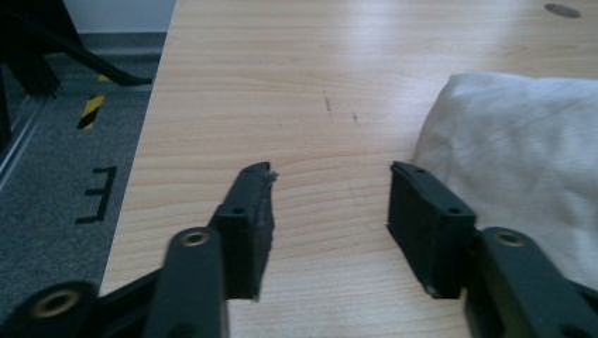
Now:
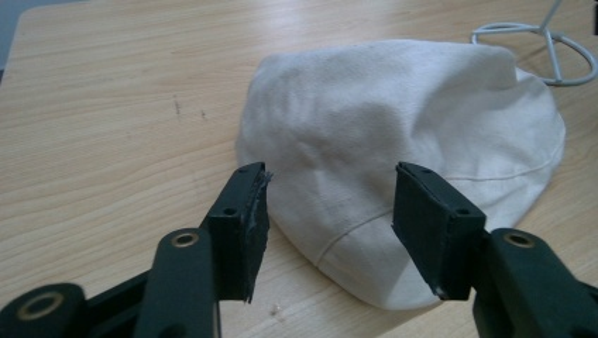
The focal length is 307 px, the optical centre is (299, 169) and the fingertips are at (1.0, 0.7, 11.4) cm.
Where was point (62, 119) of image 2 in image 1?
[216, 92]
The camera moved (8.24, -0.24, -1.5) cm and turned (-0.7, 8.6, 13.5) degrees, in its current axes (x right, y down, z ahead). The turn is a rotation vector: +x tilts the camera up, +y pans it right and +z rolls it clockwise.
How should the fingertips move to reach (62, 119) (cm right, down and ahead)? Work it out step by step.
Same point in image 1: (216, 92)
Lens distortion: small
With the camera's turn undone = (216, 92) rotated by (0.7, -8.6, -13.5) degrees = (147, 112)
Disparity in x = 147 - 62 = 85 px
Pixels from centre = 147 - 299 = -152 px
Depth = (focal length × move right - pixels from centre × move ahead) / disparity = (307 × 8.24 - (-152) × (-1.5)) / 85 = (2529.68 - 228) / 85 = 2301.68 / 85 = 27.1 cm
Right of the camera ≈ -21.1 cm
Down from the camera ≈ -4.5 cm
From the fingertips = (right, down, depth) - fingertips = (-21.1, -4.5, 27.1) - (1.0, 0.7, 11.4) = (-22.1, -5.2, 15.7) cm
Between the fingers? no
